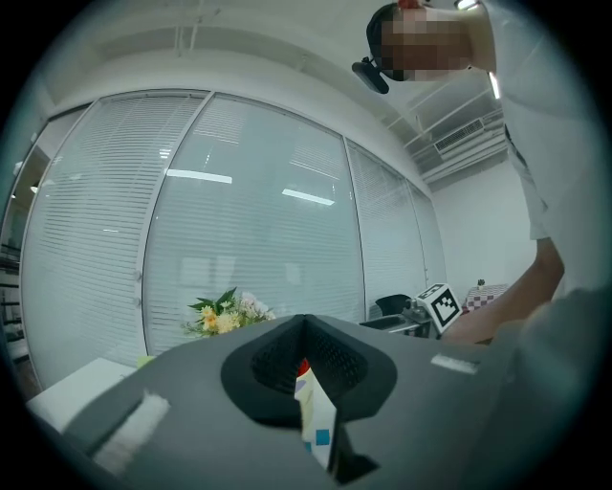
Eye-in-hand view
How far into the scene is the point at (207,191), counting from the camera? It's about 21.1 inches away.
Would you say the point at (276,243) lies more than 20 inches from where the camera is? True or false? True
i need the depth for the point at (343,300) About 29.6 inches from the camera.
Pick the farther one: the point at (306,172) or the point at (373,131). The point at (373,131) is the more distant one.
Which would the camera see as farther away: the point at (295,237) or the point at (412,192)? The point at (412,192) is the more distant one.
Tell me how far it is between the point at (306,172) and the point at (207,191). Estimated: 21.7 inches.
